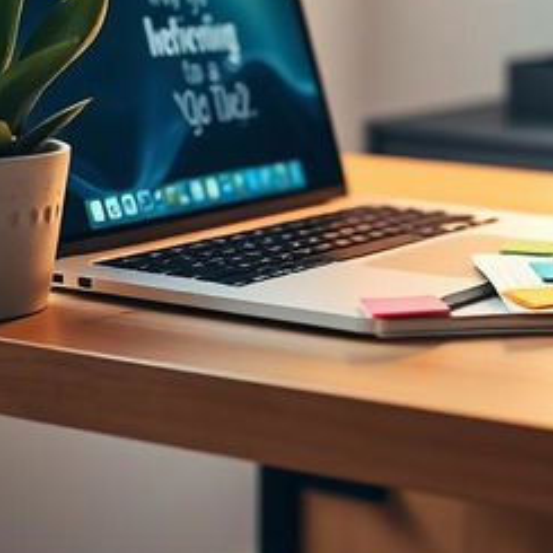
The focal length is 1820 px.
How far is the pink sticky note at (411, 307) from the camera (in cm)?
112.9
